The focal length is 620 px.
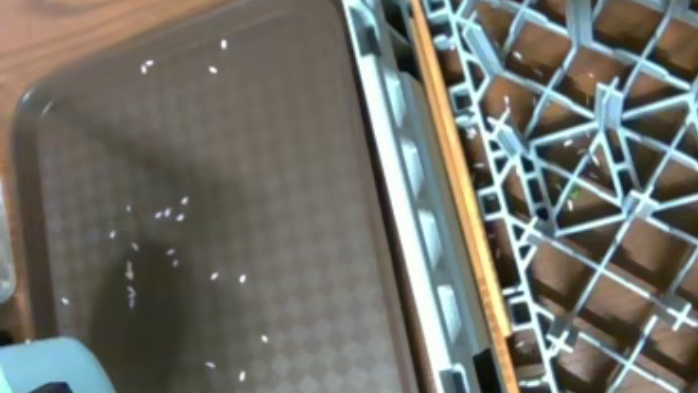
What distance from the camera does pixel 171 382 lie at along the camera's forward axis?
45.3 centimetres

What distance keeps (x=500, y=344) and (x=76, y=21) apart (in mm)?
427

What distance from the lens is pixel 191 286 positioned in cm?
45.4

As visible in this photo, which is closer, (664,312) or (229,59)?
(664,312)

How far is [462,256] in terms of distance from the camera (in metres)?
0.346

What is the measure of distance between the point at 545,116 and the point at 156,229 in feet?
0.961

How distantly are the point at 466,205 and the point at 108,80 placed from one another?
0.312 meters

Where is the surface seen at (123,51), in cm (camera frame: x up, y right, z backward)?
(11.4, -17.6, -49.9)

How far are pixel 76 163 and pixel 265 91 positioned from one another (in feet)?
0.578

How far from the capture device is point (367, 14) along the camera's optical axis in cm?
33.2

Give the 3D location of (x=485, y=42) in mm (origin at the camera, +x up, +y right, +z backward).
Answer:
(80, 72, -317)

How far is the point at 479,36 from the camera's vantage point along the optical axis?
0.308 meters

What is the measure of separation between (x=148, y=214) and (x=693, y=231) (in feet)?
1.220

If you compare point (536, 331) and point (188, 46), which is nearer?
point (536, 331)

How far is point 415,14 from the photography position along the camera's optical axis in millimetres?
384

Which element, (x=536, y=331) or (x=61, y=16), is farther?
(x=61, y=16)

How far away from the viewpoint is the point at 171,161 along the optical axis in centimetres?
47.2

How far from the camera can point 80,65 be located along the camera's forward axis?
0.515 m

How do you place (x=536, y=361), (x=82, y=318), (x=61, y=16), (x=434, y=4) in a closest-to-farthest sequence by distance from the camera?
1. (x=536, y=361)
2. (x=434, y=4)
3. (x=82, y=318)
4. (x=61, y=16)

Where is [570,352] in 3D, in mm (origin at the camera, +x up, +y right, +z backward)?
(-91, 130, -350)

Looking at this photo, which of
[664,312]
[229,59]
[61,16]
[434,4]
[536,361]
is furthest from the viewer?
[61,16]

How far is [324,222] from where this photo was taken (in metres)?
0.418

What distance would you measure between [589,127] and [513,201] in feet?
0.200
